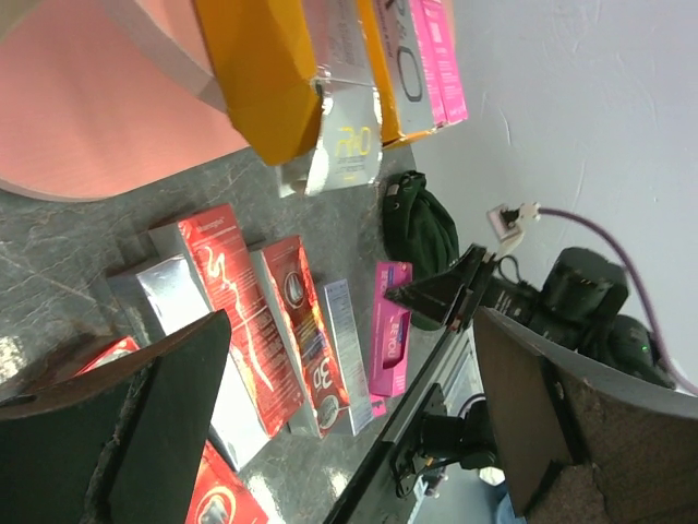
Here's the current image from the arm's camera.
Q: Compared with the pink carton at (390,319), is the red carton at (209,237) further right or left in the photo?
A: left
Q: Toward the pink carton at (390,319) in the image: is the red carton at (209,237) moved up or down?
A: down
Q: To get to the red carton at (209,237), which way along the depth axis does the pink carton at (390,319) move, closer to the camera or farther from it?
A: closer
